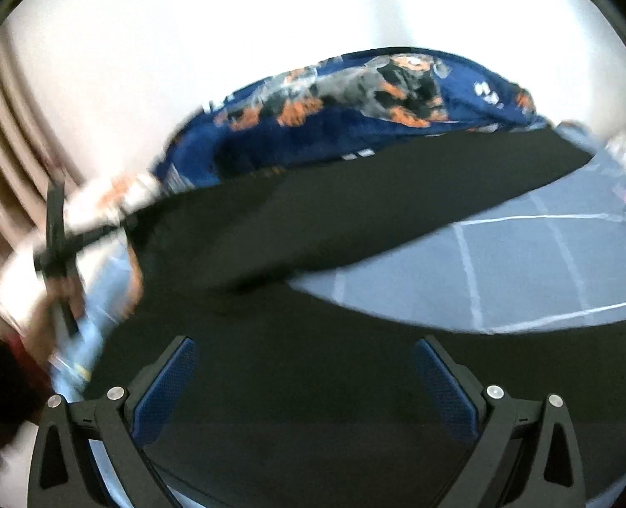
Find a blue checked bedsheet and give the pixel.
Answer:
[515,262]

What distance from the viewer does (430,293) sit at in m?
0.208

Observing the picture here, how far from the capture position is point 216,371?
19.4cm

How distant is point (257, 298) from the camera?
243mm

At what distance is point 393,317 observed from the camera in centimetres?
20.7

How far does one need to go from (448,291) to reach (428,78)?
340 mm

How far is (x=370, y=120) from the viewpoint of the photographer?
0.351m

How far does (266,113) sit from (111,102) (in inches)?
22.88

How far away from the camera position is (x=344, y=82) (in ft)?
1.164

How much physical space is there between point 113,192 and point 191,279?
1.927 feet

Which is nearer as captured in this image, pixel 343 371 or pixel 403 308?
pixel 343 371

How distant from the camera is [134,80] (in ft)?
1.504

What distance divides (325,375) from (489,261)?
0.182m

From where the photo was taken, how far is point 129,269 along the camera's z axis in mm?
428

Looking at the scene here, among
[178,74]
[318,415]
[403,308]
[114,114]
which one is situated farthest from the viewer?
[114,114]

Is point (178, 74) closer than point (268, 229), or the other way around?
point (268, 229)

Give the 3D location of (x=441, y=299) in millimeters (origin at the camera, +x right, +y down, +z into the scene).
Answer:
(111, 38, 200)

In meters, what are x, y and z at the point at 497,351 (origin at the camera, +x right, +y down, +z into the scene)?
(0.135, 0.069, 0.143)
